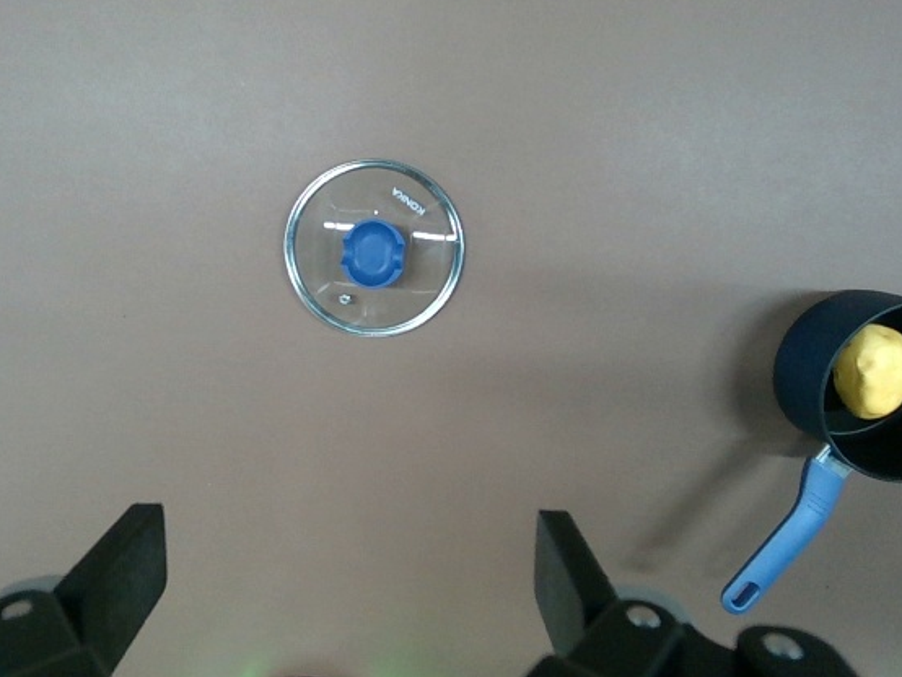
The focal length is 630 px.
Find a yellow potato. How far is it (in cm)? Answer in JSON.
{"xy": [871, 362], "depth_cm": 56.7}
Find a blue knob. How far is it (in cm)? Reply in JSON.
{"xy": [373, 244], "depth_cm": 56.3}
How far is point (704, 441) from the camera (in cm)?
65.3
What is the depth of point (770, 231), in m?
0.613
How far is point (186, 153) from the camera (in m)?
0.601
